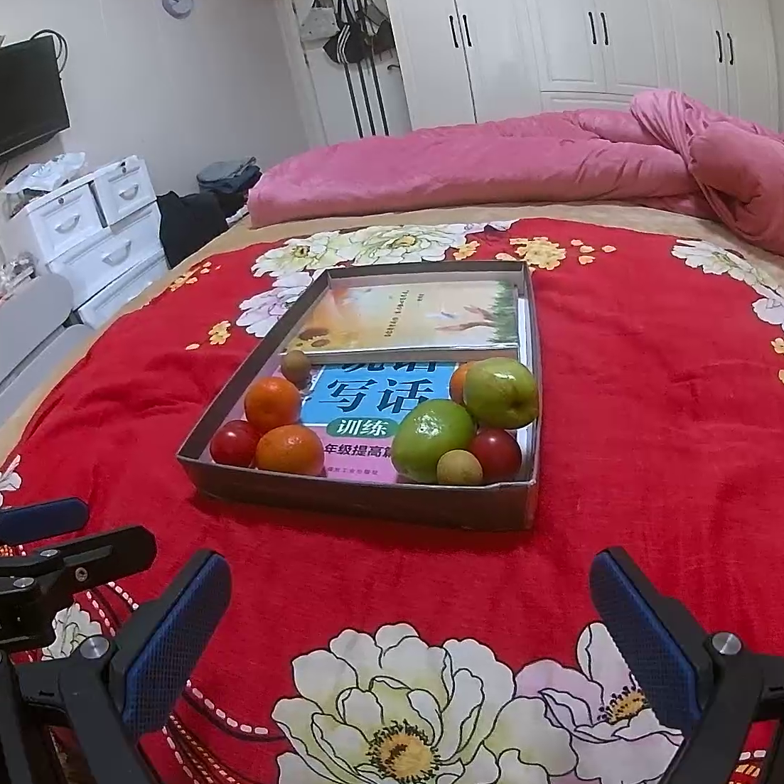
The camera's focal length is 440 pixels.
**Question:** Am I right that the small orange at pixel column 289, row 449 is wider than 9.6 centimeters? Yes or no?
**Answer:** No

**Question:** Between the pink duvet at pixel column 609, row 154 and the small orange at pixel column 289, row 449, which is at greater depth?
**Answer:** The pink duvet

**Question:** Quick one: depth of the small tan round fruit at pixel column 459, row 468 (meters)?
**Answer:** 0.216 meters

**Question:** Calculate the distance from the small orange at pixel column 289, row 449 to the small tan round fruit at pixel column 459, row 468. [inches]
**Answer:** 3.9 inches

